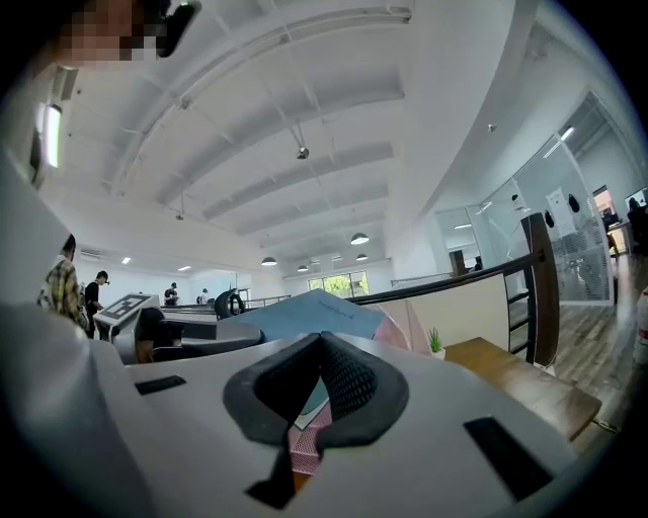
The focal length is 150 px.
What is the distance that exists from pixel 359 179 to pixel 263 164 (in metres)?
2.339

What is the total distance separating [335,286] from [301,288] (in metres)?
1.494

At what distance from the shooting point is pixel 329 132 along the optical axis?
7.505 feet

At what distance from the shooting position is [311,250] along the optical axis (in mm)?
6283

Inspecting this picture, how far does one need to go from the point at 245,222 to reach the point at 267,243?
4.331ft

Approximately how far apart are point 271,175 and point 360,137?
2.101 m

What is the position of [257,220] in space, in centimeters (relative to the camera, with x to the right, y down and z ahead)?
(-212.6, -121.3, 479.0)

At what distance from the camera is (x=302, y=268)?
242.64 inches

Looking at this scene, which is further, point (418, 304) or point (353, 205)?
point (353, 205)

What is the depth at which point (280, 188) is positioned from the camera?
11.513 ft

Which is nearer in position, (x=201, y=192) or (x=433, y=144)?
(x=433, y=144)

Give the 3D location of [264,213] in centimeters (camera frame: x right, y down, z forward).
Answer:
(-178.4, -133.5, 453.7)

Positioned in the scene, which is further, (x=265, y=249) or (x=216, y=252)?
(x=265, y=249)

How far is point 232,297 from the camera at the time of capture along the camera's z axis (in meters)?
0.758

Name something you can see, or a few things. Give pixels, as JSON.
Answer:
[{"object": "notebook", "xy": [303, 311]}]

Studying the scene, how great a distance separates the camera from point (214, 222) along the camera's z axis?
4.291 m

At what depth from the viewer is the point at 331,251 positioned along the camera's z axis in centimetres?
632.0

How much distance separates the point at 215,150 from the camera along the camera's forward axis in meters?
2.114
